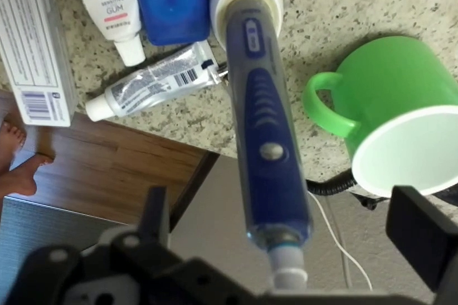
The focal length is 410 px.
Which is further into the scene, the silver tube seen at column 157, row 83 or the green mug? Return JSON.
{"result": "silver tube"}
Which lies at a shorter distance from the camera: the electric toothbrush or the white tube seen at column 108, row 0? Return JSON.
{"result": "electric toothbrush"}
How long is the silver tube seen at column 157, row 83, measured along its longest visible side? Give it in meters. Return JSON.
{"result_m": 0.101}
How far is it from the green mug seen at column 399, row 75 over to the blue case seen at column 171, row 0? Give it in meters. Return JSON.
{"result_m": 0.143}
